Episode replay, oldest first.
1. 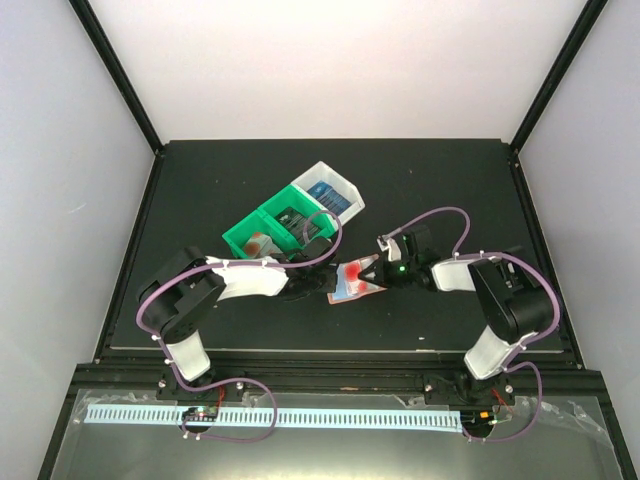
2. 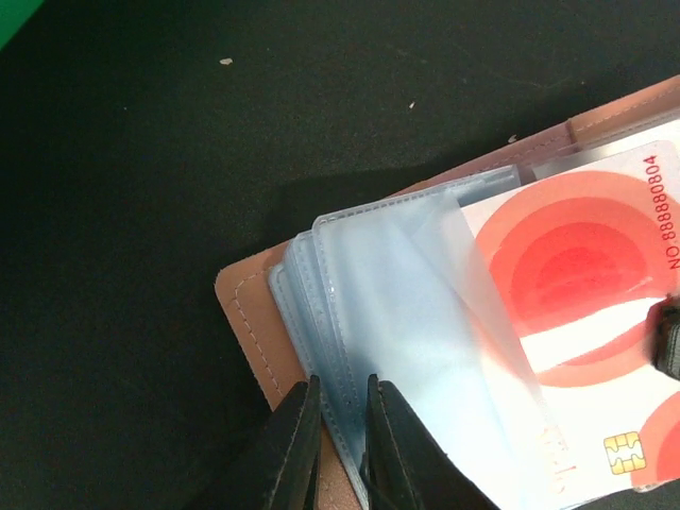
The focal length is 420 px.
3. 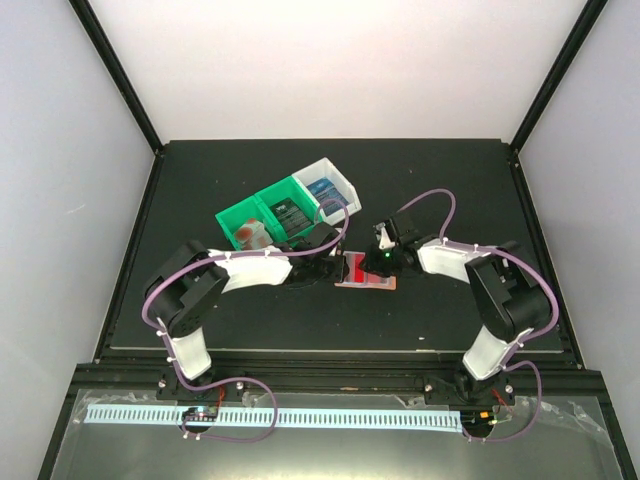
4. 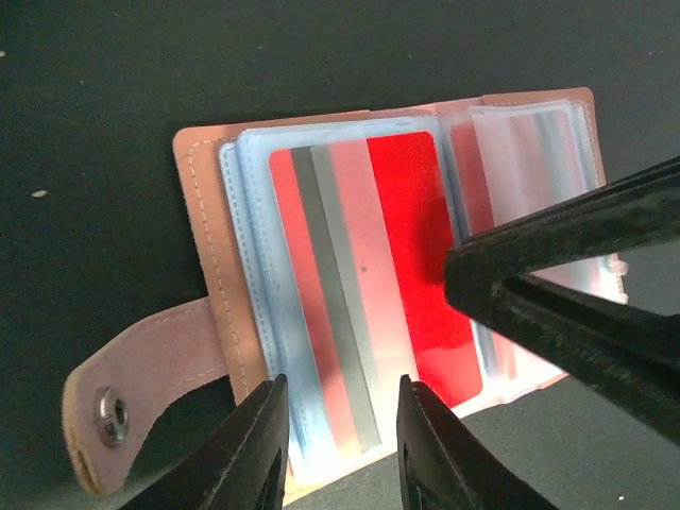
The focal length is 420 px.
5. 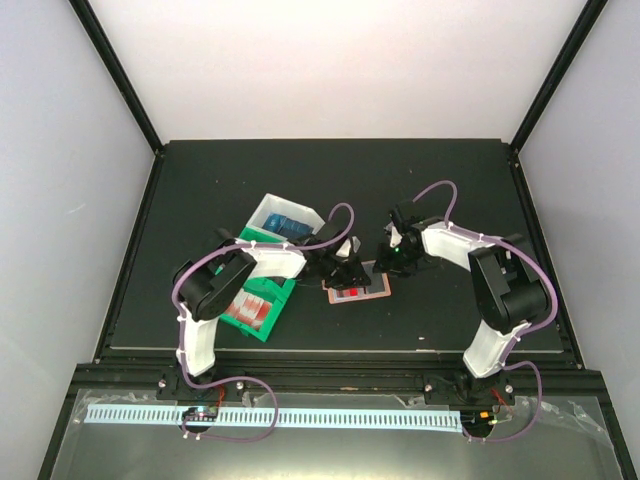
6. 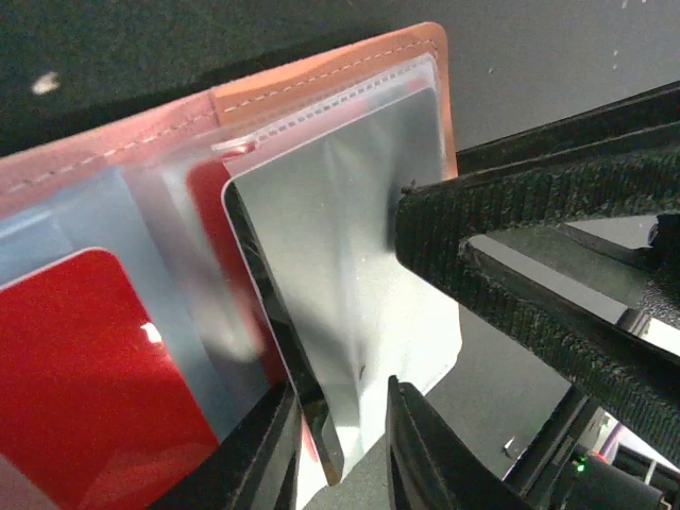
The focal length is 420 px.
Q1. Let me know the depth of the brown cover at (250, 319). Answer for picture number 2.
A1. 93 millimeters

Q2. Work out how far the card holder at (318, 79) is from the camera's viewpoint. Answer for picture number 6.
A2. 76 millimeters

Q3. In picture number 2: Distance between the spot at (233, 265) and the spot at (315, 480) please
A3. 48 millimeters

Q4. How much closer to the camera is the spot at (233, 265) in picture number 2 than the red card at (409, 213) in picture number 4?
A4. 37 millimeters

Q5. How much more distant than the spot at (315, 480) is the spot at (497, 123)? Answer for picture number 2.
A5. 34 millimeters

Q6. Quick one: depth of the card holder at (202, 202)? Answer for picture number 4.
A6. 114 millimeters

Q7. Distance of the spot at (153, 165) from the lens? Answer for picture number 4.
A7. 112 millimeters

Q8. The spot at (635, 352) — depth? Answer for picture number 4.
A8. 88 millimeters

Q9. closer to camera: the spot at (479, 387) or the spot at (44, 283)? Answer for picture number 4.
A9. the spot at (44, 283)

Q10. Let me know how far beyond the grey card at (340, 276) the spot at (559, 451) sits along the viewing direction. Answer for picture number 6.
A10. 239 millimeters

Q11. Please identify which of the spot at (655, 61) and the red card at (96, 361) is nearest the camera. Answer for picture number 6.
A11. the red card at (96, 361)

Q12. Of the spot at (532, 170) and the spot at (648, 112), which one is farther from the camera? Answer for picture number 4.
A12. the spot at (648, 112)

